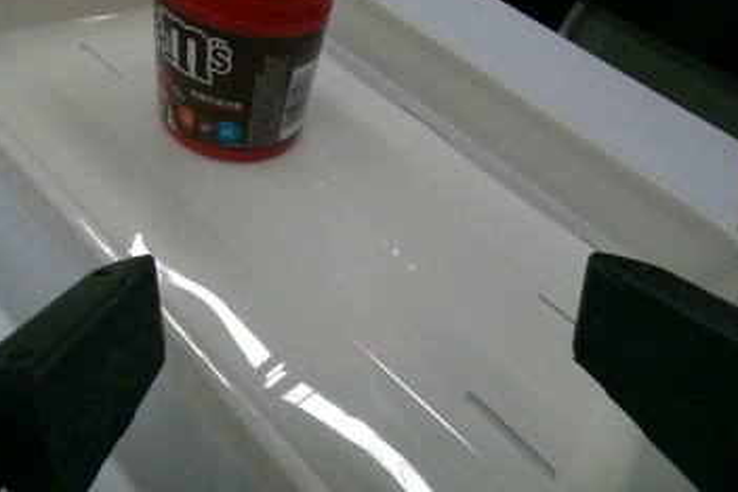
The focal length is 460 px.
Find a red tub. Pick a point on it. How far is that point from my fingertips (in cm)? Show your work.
Where the fingertips would meet: pixel (363, 266), depth ~ 11.2 cm
Red tub: pixel (240, 68), depth ~ 16.1 cm
Ahead = object depth - fingertip depth = 16.1 - 11.2 = 4.9 cm
Right of the fingertips ~ -3.9 cm
Down from the fingertips ~ -6.7 cm
Distance = sqrt(ahead**2 + right**2 + down**2) = sqrt(4.9**2 + (-3.9)**2 + (-6.7)**2) = 9.2 cm
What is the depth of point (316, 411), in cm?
14.3
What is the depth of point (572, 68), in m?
0.369
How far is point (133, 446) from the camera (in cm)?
12.5
